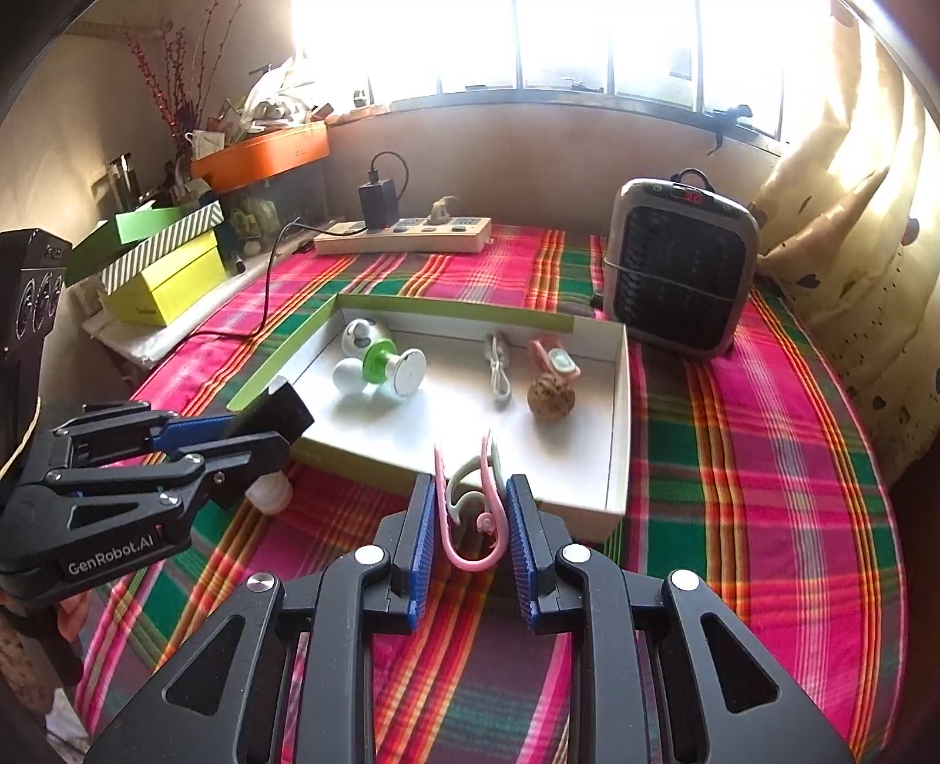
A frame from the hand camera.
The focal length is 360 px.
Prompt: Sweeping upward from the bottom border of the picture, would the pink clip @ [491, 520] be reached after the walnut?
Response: no

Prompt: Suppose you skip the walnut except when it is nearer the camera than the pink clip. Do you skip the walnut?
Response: yes

